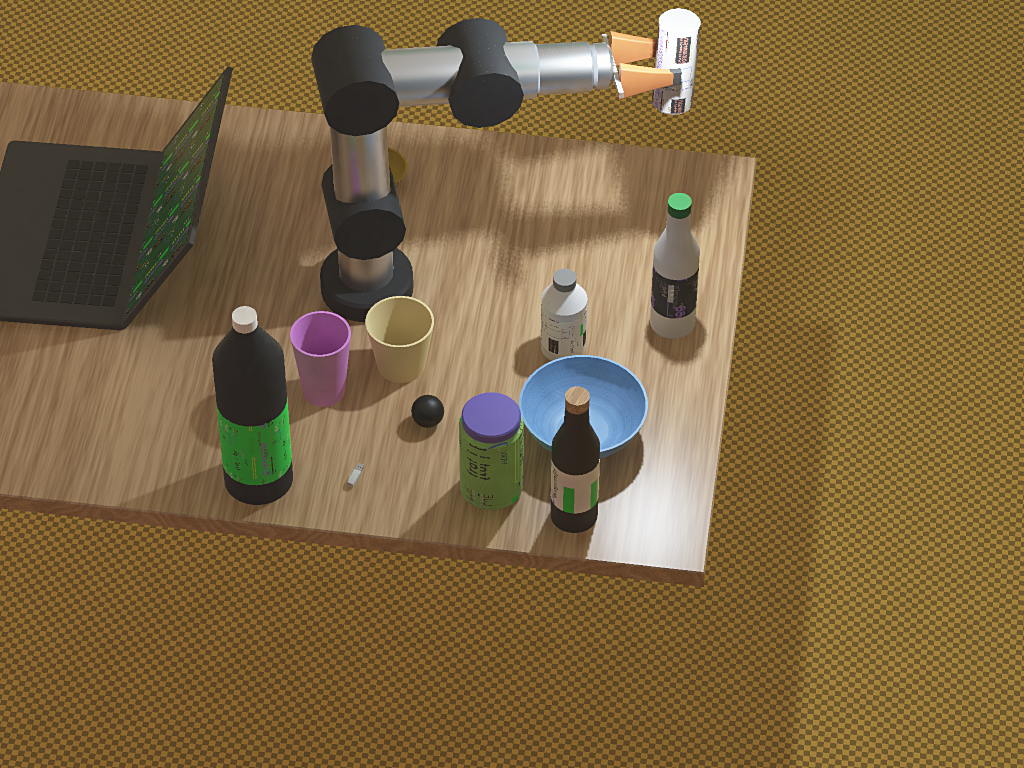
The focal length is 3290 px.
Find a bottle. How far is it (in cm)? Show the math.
Pixel: (252, 412)
Endpoints: (217, 409), (287, 402)
Span in pixels = √((287 - 217)² + (409 - 402)²) = 70 px
Physical span ≈ 8.6 cm
Distance from the camera = focal length × physical span / span in pixels = 3290 × 8.6 / 70 = 404.2 cm
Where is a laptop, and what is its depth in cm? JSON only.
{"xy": [101, 222], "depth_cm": 446.8}
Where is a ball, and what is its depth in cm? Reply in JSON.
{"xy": [427, 411], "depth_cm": 421.7}
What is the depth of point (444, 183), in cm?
453.4
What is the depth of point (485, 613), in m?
4.955
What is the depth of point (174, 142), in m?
4.512
